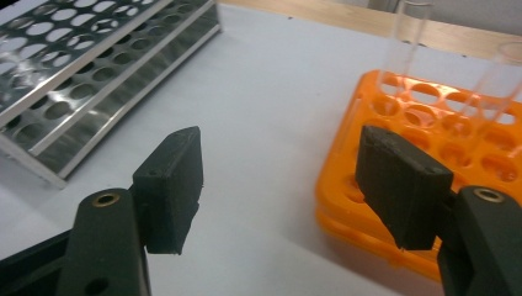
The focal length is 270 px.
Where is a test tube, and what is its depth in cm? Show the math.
Pixel: (408, 28)
Endpoints: (389, 41), (415, 49)
Apparent size = √((415 − 389)² + (49 − 41)²) = 27 px
Actual size ≈ 1.4 cm
Distance from the camera = focal length × actual size / apparent size = 270 × 1.4 / 27 = 14.0 cm
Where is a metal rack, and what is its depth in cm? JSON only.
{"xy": [84, 63], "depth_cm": 19.1}
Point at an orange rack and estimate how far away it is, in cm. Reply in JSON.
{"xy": [479, 151], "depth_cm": 15.5}
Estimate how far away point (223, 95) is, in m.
0.26
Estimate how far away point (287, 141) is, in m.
0.23
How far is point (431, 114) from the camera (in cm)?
17.4
